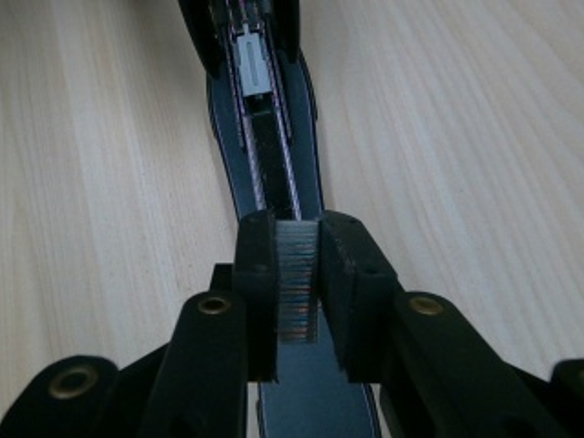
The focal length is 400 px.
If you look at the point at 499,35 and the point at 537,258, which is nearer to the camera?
the point at 537,258

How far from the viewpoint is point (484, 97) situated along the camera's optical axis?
8.16 inches

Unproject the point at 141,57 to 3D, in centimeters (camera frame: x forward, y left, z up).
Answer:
(21.9, 8.6, 9.2)

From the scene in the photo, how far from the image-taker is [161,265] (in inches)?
7.72

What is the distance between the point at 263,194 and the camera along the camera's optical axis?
0.163 meters

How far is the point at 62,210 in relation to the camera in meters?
0.203

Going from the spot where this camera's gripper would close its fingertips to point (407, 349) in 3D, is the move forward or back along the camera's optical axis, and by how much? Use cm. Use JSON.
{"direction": "back", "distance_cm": 4.7}

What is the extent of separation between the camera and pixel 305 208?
17.9cm

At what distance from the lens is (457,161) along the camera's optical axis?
0.661 feet

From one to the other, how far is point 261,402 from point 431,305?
4.74 inches

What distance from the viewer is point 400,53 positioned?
214 mm

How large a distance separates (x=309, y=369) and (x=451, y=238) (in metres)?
0.091

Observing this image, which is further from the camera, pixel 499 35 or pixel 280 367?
pixel 499 35

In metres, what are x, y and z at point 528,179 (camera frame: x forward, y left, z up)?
(0.199, -0.113, 0.019)

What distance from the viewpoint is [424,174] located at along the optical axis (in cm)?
20.1

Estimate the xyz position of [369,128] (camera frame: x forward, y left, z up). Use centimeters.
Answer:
(20.6, -3.9, 4.6)

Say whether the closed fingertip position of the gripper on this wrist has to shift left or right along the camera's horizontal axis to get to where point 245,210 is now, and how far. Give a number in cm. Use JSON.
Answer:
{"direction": "left", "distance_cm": 2.2}

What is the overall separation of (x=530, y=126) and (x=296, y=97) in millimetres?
117

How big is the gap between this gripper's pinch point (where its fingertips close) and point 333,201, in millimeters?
91

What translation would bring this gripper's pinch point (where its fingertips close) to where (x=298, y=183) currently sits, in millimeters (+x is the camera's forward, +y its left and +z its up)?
(67, -2, 22)

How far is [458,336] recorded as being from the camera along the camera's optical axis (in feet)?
0.214

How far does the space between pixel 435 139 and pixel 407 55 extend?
0.159 feet

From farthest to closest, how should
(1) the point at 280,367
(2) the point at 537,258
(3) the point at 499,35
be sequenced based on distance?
(3) the point at 499,35, (2) the point at 537,258, (1) the point at 280,367

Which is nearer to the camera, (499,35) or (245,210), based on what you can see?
(245,210)

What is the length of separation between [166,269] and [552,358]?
0.182m

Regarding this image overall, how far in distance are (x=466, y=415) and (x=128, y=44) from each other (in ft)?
0.790

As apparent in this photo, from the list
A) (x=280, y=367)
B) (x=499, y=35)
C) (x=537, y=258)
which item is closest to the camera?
(x=280, y=367)
